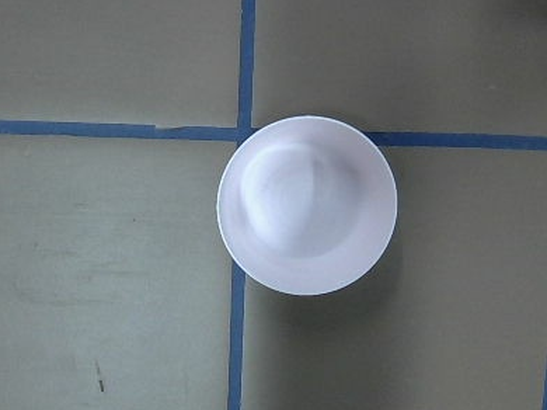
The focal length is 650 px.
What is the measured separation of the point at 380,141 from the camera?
18.59 inches

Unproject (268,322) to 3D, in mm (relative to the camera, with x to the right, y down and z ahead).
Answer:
(-4, 88, 484)

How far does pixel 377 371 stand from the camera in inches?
19.35

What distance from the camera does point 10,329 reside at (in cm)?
47.8

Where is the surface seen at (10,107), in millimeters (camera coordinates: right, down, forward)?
(-188, -70, 461)

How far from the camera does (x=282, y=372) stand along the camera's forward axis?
48.9cm

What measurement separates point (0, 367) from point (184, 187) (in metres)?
0.198

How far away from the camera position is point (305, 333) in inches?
19.15

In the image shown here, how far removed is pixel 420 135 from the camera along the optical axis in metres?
0.473

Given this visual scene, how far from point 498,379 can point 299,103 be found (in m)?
0.256

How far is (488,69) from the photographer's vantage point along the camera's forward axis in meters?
0.470

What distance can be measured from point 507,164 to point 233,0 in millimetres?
226

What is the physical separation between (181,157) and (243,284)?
10.3 centimetres

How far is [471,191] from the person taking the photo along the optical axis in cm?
47.9

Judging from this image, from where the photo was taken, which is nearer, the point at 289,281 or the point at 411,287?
the point at 289,281

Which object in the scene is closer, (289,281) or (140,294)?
(289,281)

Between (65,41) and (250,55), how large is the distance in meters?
0.131

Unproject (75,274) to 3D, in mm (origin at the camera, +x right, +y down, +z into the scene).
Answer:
(-148, 52, 476)

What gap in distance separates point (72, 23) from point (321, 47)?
17.6 centimetres

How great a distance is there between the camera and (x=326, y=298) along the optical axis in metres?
0.484

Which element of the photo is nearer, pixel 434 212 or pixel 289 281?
pixel 289 281
